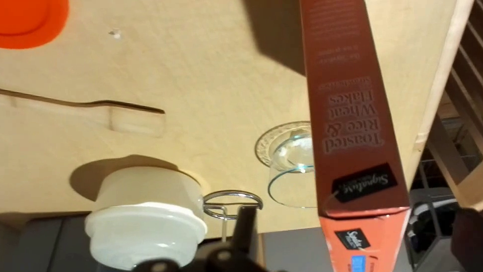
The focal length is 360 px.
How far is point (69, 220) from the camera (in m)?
0.792
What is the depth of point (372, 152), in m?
0.205
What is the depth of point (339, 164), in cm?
20.6
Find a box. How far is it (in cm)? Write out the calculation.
Pixel: (360, 183)
Endpoints: (313, 148), (395, 140)
Span in pixels = sqrt((395 - 313)**2 + (148 - 140)**2) = 82 px
True span ~ 4.7 cm
Distance from the camera = focal length * true span / span in pixels = 360 * 4.7 / 82 = 20.6 cm
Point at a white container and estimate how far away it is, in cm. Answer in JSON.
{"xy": [144, 226], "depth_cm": 58.9}
